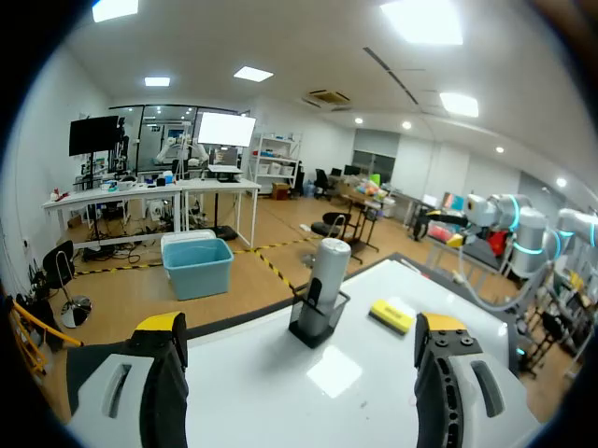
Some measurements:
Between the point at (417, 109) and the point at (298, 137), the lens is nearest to the point at (417, 109).
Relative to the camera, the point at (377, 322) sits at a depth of 1.3 ft.
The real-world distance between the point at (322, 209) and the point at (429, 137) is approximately 11.1 ft.
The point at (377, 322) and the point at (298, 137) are 17.1 ft apart.
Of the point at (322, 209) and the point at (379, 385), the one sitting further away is the point at (322, 209).
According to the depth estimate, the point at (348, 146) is 18.9 ft from the camera.
